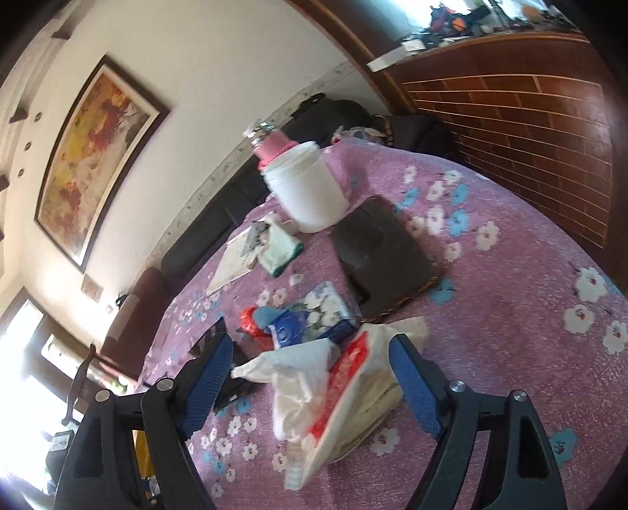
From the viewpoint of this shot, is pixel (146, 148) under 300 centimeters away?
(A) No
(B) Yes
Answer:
B
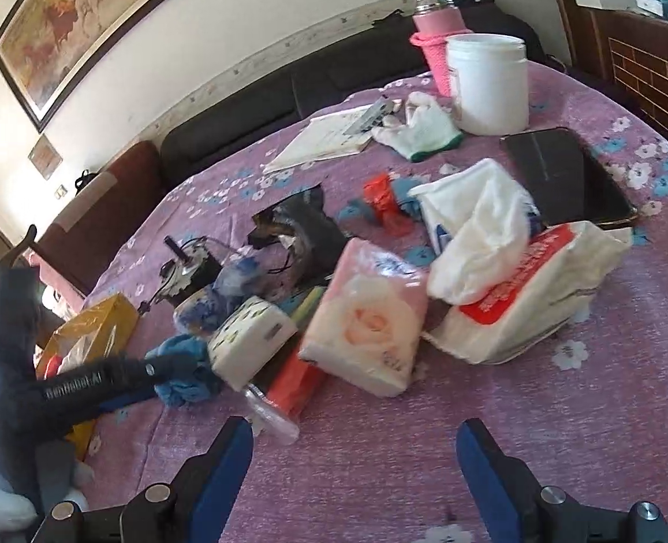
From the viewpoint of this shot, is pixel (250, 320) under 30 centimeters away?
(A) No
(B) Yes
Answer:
B
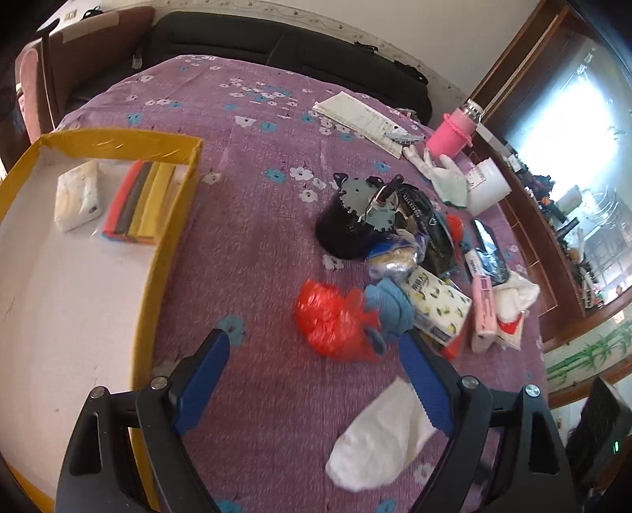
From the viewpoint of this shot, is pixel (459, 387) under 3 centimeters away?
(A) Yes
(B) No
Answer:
B
